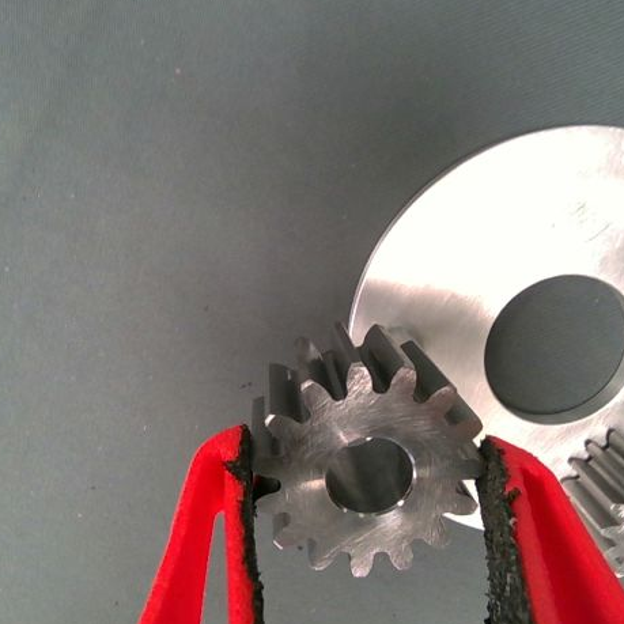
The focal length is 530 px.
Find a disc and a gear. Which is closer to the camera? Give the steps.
Disc: at (577, 235), depth ≈ 15.2 cm
Gear: at (367, 466), depth ≈ 9.7 cm
Compare the depths: 9.7 < 15.2
Closer: gear
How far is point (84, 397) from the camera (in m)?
0.173
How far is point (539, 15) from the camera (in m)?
0.143
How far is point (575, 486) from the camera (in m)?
0.170
